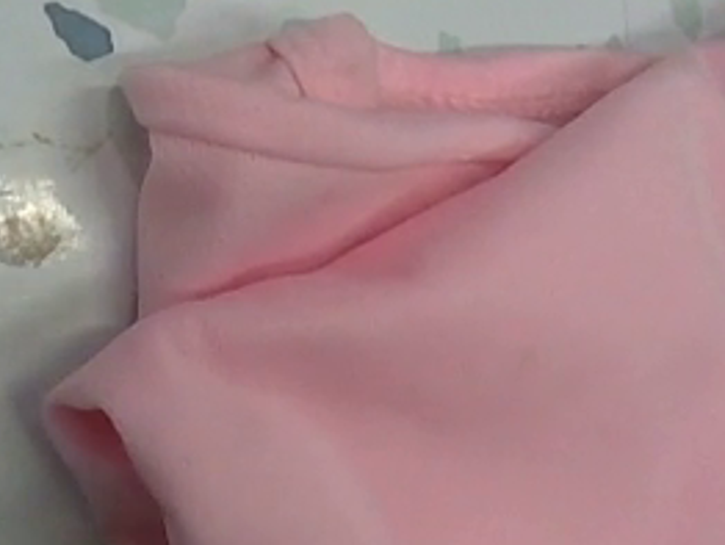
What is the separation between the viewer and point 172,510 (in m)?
0.134

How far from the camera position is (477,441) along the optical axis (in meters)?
0.169

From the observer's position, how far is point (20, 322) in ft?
0.485

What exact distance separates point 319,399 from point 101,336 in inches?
1.32

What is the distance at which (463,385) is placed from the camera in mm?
165

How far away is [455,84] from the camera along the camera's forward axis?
0.619ft

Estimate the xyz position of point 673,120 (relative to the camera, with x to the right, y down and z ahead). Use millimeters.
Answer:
(53, -25, 201)

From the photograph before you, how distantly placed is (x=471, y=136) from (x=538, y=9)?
0.057m

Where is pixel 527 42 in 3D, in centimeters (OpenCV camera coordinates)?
(3.0, -4.3, 22.0)

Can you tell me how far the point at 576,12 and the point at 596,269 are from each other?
0.233 feet

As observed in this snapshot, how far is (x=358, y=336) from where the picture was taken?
0.505 feet

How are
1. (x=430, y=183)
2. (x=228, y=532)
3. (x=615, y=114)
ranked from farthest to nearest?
(x=615, y=114)
(x=430, y=183)
(x=228, y=532)

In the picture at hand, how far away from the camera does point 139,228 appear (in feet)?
0.510

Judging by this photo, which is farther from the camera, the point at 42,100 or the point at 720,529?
the point at 720,529

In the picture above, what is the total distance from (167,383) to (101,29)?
0.057m

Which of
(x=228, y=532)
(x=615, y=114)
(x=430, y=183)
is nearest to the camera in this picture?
(x=228, y=532)

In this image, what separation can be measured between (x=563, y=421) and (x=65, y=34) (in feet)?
0.319

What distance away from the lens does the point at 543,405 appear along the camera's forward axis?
17.5 centimetres

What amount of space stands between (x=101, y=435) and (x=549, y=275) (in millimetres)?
74

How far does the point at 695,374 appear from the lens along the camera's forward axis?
0.638ft

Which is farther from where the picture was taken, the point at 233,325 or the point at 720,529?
the point at 720,529

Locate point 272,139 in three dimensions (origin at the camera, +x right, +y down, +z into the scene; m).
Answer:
(-0.013, -0.018, 0.151)

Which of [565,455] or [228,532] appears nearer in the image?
[228,532]
